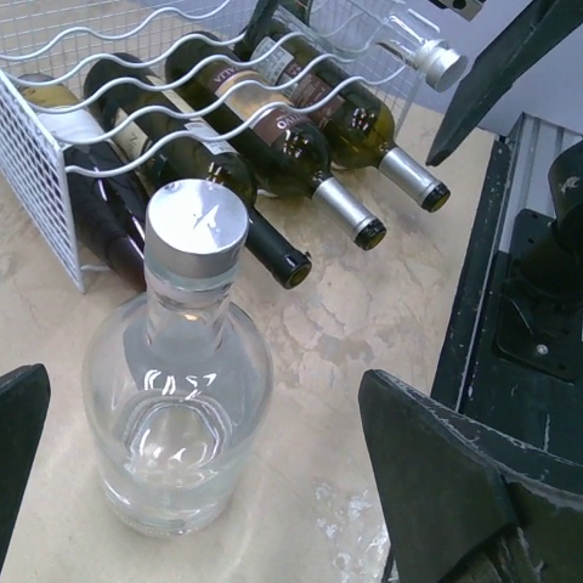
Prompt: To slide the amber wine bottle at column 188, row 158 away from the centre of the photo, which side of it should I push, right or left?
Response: right

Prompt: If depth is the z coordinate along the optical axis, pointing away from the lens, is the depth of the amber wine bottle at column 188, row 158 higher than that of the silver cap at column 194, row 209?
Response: yes

